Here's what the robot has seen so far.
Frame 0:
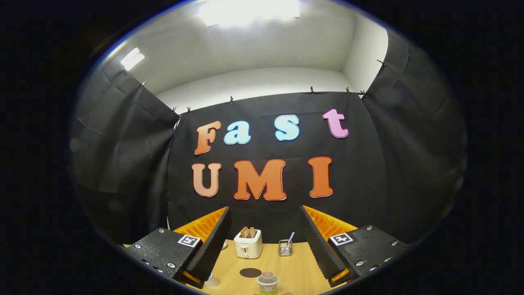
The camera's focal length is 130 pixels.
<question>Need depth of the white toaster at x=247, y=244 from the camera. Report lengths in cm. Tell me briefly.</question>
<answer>47.9 cm.</answer>
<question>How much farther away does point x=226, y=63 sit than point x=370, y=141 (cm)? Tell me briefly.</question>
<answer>by 106.9 cm</answer>
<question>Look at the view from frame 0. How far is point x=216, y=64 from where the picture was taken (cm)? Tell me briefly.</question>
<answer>Estimated at 182.9 cm.</answer>
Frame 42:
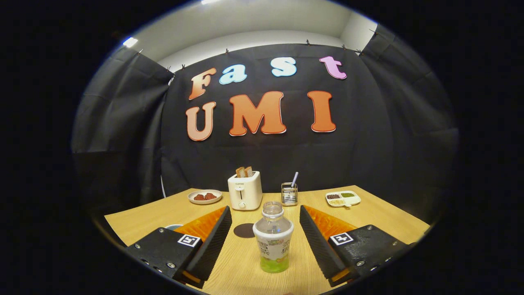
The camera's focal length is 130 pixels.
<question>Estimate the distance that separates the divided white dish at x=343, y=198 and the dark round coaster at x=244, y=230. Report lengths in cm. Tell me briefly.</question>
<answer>Around 40.4 cm, point to point.</answer>
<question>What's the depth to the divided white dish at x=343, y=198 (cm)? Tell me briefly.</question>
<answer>I'd say 45.5 cm.</answer>
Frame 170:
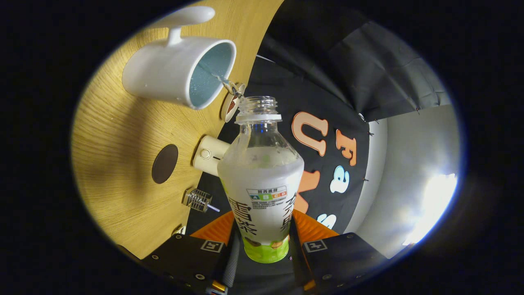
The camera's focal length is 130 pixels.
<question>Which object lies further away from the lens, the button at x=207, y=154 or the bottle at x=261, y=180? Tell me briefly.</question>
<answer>The button, I'd say.</answer>
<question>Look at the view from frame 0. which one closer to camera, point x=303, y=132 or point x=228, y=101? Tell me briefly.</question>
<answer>I'd say point x=303, y=132.</answer>
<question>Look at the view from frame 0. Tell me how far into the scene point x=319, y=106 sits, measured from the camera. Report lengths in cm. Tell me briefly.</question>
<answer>About 94.7 cm from the camera.</answer>
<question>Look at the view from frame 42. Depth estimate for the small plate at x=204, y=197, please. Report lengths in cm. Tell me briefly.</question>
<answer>60.5 cm.</answer>
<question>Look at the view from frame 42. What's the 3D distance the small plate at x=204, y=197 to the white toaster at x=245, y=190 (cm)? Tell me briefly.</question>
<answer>approx 26.9 cm</answer>
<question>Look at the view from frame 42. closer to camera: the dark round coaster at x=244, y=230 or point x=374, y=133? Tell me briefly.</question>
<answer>The dark round coaster at x=244, y=230 is closer to the camera.</answer>
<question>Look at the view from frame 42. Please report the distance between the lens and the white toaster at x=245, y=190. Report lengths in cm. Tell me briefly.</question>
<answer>Estimated at 50.1 cm.</answer>
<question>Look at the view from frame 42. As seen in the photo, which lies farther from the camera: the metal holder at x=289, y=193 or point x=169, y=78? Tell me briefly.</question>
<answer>My answer is point x=169, y=78.</answer>
